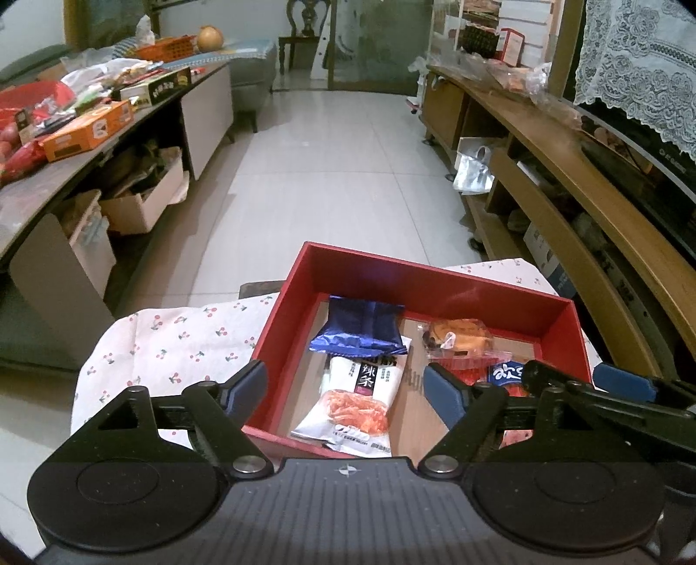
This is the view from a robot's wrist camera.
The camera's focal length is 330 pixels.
| the red box at (417, 274) or the spot at (128, 272) farther away | the spot at (128, 272) |
| more distant: the white spicy-strip packet at (357, 399) or the cherry-print cloth at (182, 334) | the cherry-print cloth |
| depth of the red-and-blue snack bag at (506, 373) | 0.255 metres |
| further back: the spot at (179, 331) or the spot at (369, 355) | the spot at (179, 331) |
| farther from lens, the blue packet at (360, 332) or the spot at (466, 392) | the blue packet at (360, 332) |
| distance camera to the wrapped bread at (457, 337) | 0.262 metres |
| the spot at (493, 460) distance to camera | 0.058 metres |
